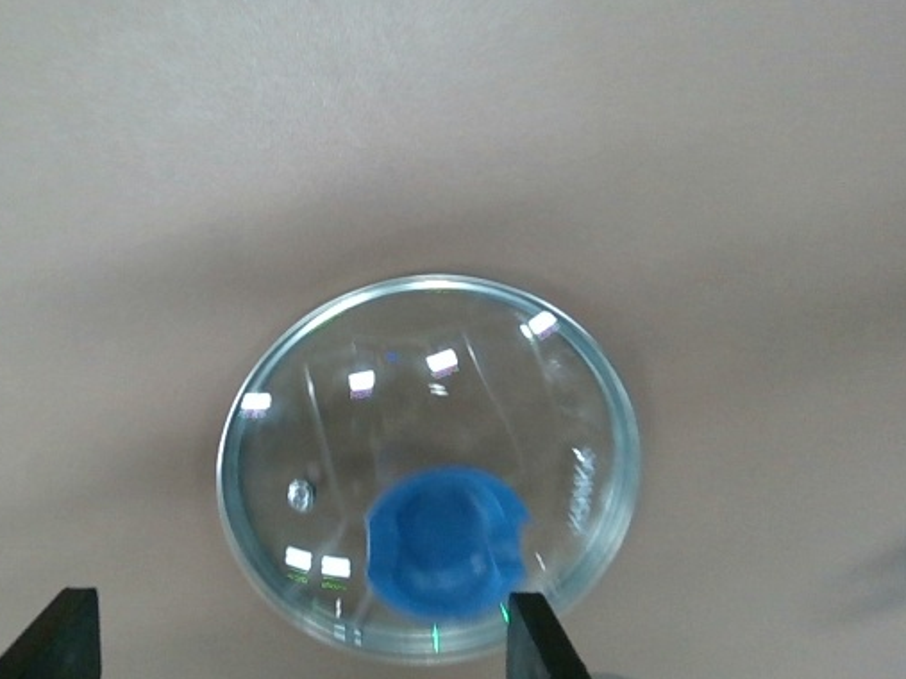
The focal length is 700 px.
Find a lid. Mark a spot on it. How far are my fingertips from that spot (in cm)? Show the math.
Where the fingertips would meet: pixel (306, 605), depth ≈ 16.4 cm
Lid: pixel (429, 452), depth ≈ 28.5 cm
Ahead = object depth - fingertip depth = 28.5 - 16.4 = 12.1 cm
Right of the fingertips ≈ 4.3 cm
Down from the fingertips ≈ -1.7 cm
Total distance = √(ahead² + right² + down²) = √(12.1² + 4.3² + (-1.7)²) = 13.0 cm
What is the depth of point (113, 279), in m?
0.260
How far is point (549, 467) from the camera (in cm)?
29.0
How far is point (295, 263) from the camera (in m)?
0.261
